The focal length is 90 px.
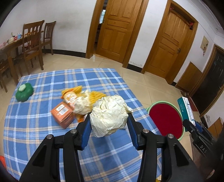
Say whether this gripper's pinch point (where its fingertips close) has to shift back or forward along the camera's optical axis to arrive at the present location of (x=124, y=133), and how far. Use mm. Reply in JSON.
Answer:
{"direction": "forward", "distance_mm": 95}

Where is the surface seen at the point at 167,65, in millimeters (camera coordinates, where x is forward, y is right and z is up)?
(1842, 1494, 731)

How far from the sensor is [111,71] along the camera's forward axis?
46.6 centimetres

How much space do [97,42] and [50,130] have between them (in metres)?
2.24

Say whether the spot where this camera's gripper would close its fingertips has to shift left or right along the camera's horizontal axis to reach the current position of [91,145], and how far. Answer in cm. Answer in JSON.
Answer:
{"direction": "left", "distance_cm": 4.9}

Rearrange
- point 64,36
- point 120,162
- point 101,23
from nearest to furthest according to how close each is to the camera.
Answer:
point 120,162, point 64,36, point 101,23

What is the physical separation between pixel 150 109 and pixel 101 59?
185.8 cm

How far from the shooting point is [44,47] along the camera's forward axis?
1.61m

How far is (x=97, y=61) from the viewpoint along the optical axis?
5.956ft

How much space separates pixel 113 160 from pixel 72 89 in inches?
9.29

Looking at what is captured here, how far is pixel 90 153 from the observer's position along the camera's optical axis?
0.549ft

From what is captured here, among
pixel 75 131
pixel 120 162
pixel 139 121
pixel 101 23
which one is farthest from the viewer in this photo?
pixel 101 23

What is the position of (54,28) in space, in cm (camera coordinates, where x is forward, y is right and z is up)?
(130.2, -135.6, 153.7)

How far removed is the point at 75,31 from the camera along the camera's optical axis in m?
1.41

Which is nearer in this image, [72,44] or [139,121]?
[139,121]

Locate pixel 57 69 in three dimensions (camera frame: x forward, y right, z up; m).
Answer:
(1.297, -0.974, 0.413)

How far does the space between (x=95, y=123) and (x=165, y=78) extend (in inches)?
101.28

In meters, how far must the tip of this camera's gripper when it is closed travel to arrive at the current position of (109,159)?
0.13

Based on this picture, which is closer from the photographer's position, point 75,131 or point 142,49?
point 75,131

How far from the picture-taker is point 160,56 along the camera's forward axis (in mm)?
1729

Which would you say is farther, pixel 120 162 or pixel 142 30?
pixel 142 30

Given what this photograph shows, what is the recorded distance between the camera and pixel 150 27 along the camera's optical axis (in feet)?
3.86

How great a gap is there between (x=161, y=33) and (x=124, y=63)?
3.701ft

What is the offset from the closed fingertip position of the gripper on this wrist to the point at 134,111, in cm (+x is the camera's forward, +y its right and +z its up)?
(16.2, 8.3, -3.3)

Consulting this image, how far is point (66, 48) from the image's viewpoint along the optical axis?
1.70 meters

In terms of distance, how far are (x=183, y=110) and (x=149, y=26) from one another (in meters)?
1.76

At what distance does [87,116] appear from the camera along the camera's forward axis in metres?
0.10
